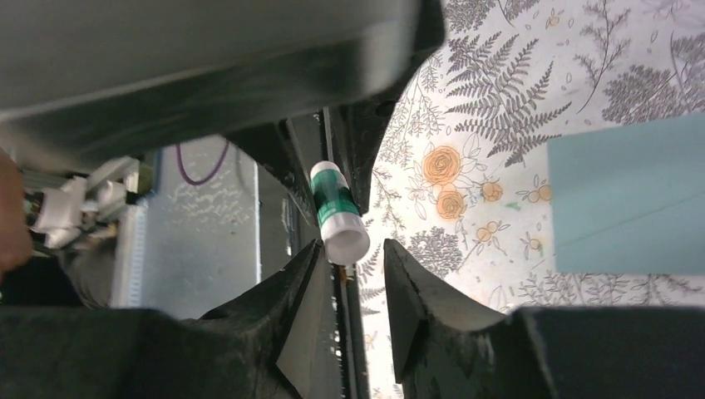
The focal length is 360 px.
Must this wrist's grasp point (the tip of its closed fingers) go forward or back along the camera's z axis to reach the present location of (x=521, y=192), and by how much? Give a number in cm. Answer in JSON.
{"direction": "forward", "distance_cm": 15.5}

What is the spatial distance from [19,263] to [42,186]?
0.899ft

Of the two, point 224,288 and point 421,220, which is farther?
point 224,288

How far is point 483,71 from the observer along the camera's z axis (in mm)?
347

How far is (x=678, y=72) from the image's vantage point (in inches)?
10.10

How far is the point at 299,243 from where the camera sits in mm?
444

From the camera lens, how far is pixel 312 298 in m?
0.116

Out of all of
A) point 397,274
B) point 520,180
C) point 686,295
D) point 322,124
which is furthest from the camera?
point 322,124

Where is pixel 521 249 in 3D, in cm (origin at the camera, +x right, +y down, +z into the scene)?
(13.6, 3.8, 29.5)

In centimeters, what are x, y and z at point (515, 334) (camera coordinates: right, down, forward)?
(1.6, 1.4, 3.7)

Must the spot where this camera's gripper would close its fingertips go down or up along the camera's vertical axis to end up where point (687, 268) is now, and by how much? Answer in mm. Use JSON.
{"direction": "down", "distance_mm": 24}

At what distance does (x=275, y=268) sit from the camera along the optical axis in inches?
18.00

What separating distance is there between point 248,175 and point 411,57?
48.1 centimetres

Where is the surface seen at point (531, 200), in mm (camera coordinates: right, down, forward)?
(146, -2, 298)

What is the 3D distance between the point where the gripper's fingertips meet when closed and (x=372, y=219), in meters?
0.241

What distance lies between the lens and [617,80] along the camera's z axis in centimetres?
27.8

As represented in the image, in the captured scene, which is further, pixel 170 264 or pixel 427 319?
pixel 170 264

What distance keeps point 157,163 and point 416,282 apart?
76.5cm

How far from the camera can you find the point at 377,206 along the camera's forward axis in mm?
389

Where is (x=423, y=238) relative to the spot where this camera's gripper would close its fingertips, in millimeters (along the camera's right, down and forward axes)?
(66, 16, 200)

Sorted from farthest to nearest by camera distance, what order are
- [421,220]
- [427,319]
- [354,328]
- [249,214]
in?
[249,214], [354,328], [421,220], [427,319]

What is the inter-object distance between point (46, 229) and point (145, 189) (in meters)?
0.363

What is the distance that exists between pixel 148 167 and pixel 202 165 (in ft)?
0.660

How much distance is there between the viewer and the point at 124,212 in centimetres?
77.2

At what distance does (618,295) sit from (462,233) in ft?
0.401

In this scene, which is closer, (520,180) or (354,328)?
(520,180)

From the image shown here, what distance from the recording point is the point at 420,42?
8.2cm
